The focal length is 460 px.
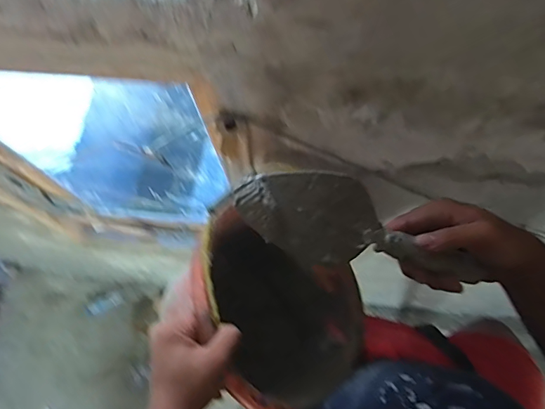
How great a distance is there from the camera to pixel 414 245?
46.3 cm

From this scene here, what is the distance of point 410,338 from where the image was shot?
0.675 meters

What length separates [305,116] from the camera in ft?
2.259

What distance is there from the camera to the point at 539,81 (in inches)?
21.27

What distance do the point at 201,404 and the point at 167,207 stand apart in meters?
1.098

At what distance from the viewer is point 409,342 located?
0.660 meters

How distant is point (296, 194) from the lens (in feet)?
1.406

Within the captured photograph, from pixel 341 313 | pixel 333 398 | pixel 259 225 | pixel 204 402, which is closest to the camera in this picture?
pixel 259 225

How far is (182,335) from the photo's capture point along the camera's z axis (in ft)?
1.584

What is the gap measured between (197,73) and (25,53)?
0.750ft

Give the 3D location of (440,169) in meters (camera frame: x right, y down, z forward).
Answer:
(0.294, -0.062, 0.803)

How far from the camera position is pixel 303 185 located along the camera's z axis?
1.413 feet

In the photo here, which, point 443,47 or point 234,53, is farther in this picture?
point 234,53

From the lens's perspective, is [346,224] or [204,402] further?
[204,402]

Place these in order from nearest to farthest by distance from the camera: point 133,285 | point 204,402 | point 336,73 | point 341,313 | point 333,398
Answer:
1. point 204,402
2. point 333,398
3. point 336,73
4. point 341,313
5. point 133,285

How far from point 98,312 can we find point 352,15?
2378 millimetres

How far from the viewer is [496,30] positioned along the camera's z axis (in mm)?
467

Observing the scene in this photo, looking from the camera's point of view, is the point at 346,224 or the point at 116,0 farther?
the point at 116,0

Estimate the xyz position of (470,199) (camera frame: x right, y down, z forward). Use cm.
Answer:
(38.7, -0.9, 90.0)

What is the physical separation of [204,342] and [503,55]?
45.2 centimetres

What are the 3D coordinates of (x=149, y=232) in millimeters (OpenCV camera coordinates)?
(-444, 103, 1663)

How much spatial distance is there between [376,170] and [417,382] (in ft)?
1.413

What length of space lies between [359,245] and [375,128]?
1.054 feet
